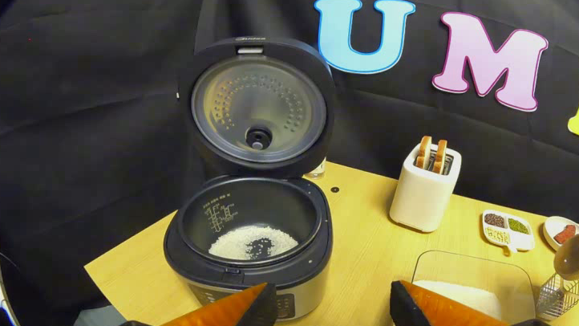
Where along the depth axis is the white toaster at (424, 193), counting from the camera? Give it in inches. I'd say 18.8in.
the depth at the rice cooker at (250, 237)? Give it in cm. Approximately 44.0cm.
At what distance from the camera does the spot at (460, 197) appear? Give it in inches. Roughly 25.5in from the viewpoint.
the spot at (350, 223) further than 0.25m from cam Yes.
